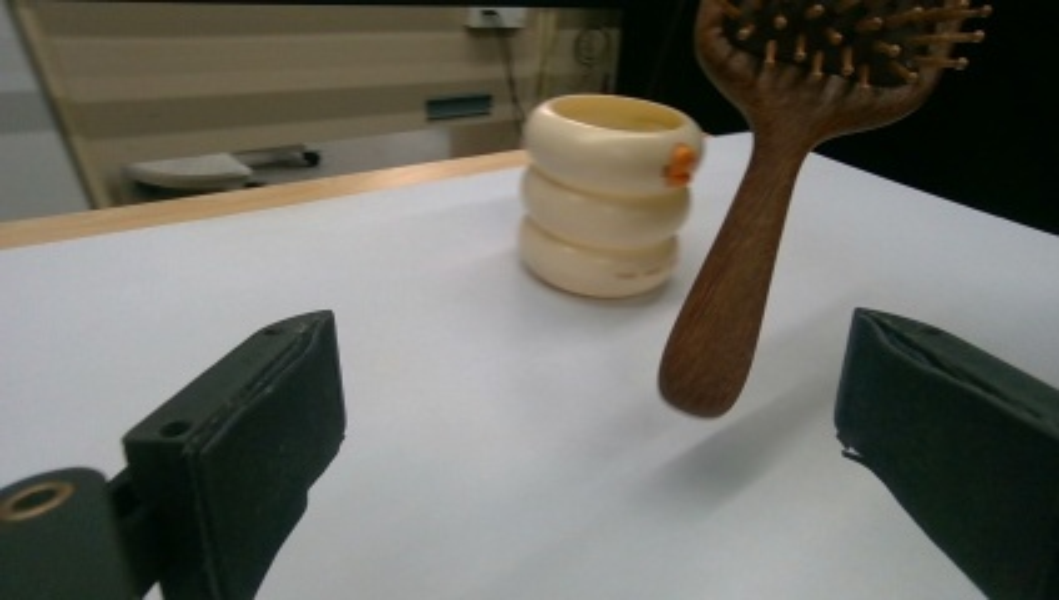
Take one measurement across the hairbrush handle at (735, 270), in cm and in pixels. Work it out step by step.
Physical span ~ 10.2 cm
Opposite edges: (689, 410), (781, 135)
Apparent span = sqrt((781 - 689)**2 + (410 - 135)**2) = 290 px
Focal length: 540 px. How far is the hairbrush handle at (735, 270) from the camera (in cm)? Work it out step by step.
Depth = focal length * physical span / apparent span = 540 * 10.2 / 290 = 19.0 cm
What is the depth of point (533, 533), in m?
0.191
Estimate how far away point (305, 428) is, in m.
0.078
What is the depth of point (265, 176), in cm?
186.5
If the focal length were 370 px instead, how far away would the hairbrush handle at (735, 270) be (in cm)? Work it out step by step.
Depth = focal length * physical span / apparent span = 370 * 10.2 / 290 = 13.0 cm
